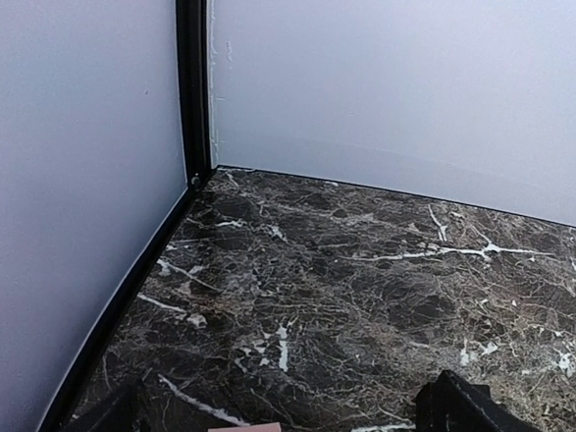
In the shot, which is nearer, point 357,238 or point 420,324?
point 420,324

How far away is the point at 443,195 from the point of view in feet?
1.47

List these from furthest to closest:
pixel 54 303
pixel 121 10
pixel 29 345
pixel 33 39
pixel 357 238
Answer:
1. pixel 357 238
2. pixel 121 10
3. pixel 54 303
4. pixel 29 345
5. pixel 33 39

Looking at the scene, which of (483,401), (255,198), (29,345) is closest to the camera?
(483,401)

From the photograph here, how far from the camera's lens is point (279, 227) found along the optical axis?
1.154 ft

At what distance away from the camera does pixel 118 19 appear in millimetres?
238

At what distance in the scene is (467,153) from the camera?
0.41 metres

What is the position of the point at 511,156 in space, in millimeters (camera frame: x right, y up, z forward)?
(310, 83, 392)

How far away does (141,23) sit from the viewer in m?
0.28

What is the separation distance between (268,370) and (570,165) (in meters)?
0.50

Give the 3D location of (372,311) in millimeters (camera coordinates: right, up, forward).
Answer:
(71, -80, 270)

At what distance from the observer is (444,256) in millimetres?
329

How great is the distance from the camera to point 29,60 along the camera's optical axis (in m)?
0.16

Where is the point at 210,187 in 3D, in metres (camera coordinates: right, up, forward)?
(-0.094, 0.035, 0.403)

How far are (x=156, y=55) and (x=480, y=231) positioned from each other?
430 millimetres

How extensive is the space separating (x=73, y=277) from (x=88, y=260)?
0.02 metres

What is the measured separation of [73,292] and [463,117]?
1.532 ft

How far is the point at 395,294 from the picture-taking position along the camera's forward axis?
0.29 meters

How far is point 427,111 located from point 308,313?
0.29 meters

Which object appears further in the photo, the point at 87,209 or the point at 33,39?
the point at 87,209

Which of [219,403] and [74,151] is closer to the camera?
[219,403]

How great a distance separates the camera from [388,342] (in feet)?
0.81
